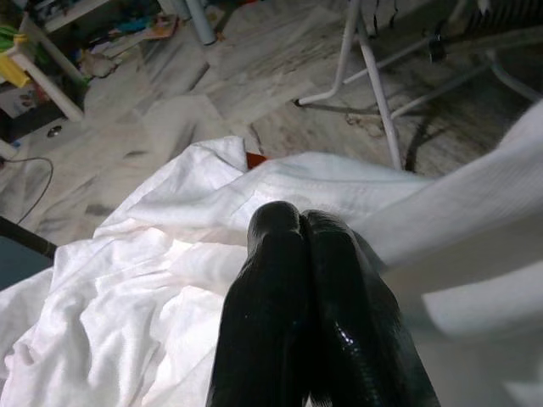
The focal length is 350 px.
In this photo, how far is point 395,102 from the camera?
108.0 centimetres

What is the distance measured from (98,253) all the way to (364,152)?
0.87 metres

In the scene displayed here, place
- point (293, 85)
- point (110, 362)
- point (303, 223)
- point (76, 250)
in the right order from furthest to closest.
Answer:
point (293, 85) > point (76, 250) > point (110, 362) > point (303, 223)

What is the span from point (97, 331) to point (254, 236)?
182 millimetres

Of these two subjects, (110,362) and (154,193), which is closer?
(110,362)

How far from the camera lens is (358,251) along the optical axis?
7.1 cm

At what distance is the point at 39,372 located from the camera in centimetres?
19.5

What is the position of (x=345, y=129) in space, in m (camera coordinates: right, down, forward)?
(0.227, -0.229, 1.061)

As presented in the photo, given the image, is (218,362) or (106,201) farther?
(106,201)

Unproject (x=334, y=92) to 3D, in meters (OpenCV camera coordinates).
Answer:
(0.187, -0.332, 1.027)

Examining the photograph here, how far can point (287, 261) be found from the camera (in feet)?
0.21

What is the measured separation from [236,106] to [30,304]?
1118 millimetres

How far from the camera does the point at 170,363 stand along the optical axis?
190 mm

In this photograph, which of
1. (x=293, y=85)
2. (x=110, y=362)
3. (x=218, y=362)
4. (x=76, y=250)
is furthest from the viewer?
(x=293, y=85)

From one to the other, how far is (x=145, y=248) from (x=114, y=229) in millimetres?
53

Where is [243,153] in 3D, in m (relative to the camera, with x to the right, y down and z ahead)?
(-0.028, -0.046, 0.316)

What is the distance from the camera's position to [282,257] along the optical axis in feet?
0.22

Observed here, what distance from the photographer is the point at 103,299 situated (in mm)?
221

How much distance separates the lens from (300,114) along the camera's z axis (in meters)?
1.15

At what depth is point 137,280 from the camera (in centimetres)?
22.0

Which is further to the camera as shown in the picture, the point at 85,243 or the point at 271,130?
the point at 271,130

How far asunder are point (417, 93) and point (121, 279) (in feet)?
3.58

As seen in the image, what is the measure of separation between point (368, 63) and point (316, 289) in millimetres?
865
